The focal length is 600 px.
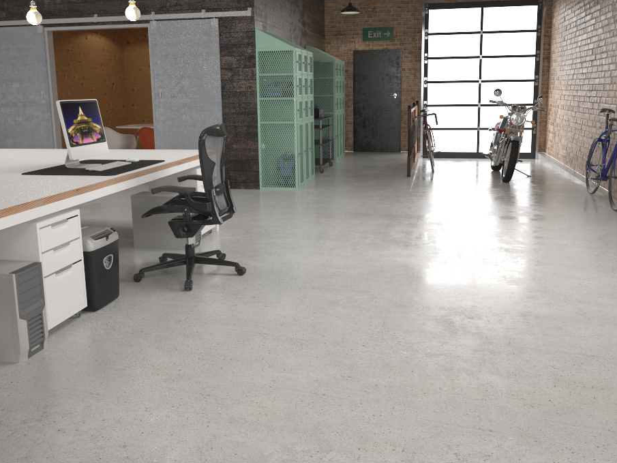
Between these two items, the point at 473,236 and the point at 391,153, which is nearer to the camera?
the point at 473,236

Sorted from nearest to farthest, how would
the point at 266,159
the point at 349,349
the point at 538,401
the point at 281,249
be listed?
the point at 538,401 < the point at 349,349 < the point at 281,249 < the point at 266,159

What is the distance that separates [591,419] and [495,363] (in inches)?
21.6

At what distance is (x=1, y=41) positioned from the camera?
8.34 metres

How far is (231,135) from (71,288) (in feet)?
15.8

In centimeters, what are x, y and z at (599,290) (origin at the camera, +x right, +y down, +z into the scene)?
(189, 38, 393)

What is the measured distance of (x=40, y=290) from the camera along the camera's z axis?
3139 millimetres

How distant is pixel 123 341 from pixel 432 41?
10.3 meters

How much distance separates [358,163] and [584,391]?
27.0ft

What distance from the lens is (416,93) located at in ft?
40.1

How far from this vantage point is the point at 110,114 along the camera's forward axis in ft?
42.4

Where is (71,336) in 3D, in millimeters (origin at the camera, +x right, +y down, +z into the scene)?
(-1293, 570, 3347)

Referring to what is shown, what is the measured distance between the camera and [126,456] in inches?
89.0

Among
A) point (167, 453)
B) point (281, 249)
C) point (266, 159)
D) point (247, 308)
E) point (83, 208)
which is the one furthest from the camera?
point (266, 159)

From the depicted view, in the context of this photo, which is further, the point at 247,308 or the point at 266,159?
the point at 266,159

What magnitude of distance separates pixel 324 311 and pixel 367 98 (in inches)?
370

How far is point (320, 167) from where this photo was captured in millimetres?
9506

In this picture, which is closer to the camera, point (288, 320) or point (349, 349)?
point (349, 349)

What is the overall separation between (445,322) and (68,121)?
9.33ft

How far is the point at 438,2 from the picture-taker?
1172cm

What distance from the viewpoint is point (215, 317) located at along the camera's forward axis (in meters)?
3.58

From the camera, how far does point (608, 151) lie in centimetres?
753

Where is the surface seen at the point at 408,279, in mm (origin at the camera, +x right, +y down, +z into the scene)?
(692, 330, 4220)
